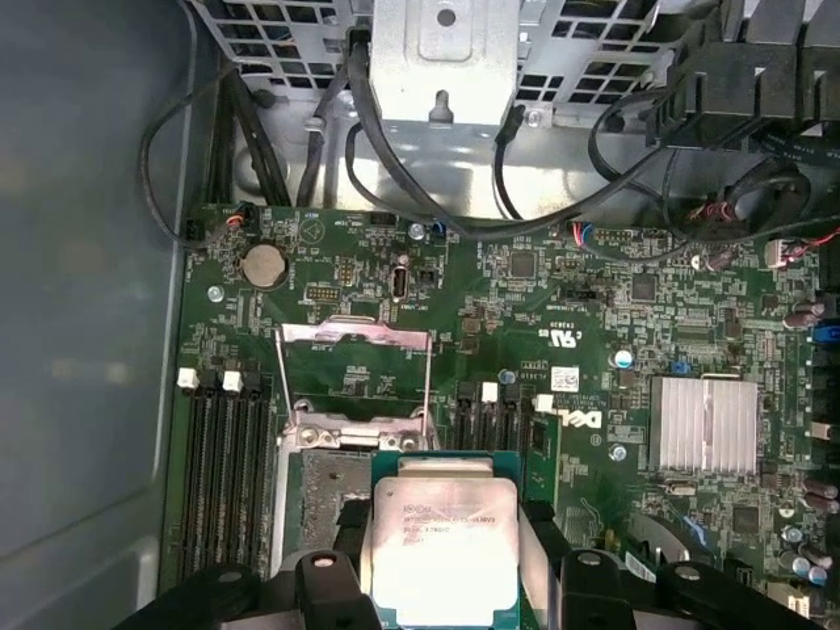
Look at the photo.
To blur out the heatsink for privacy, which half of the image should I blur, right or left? Right.
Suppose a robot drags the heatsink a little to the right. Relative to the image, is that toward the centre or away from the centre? Away from the centre.
